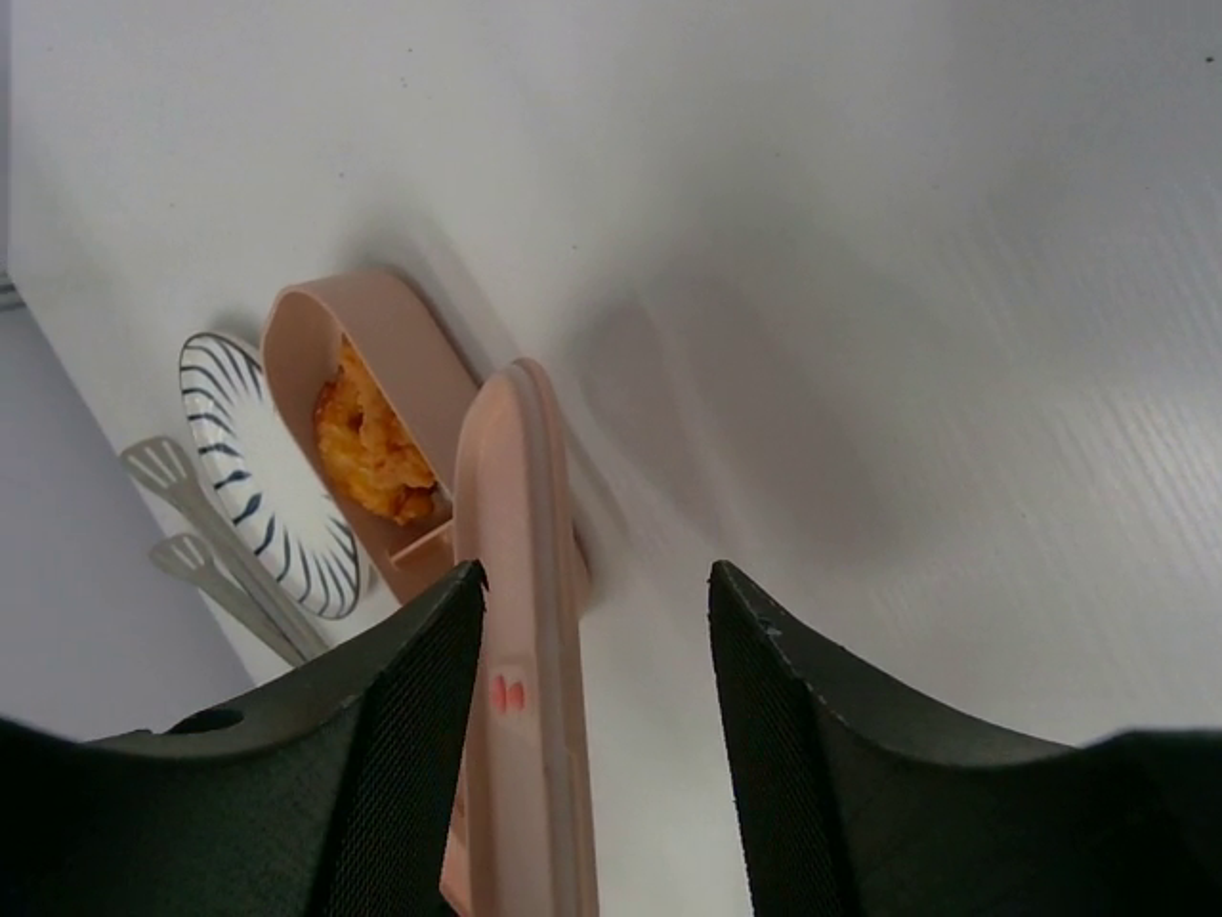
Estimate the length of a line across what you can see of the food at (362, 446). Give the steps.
True size: about 7.5 cm
Edges: (323, 386), (410, 521)
Size in pixels = sqrt((410 - 323)^2 + (521 - 386)^2) = 161 px
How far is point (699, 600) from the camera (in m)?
0.284
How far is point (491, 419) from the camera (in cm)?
20.7
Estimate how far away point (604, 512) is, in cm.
29.9
